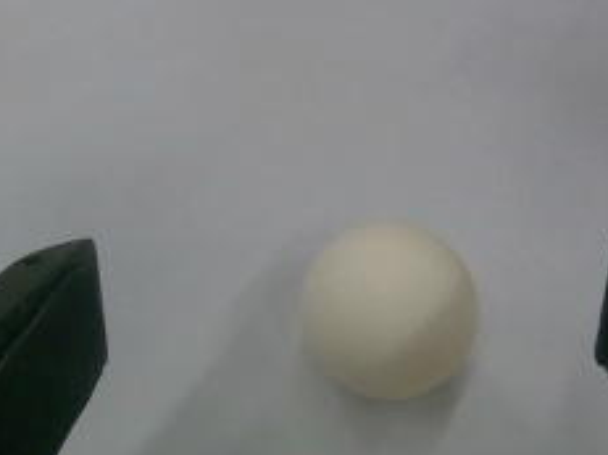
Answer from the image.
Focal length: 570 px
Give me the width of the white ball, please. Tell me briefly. Roughly 3.8 centimetres.
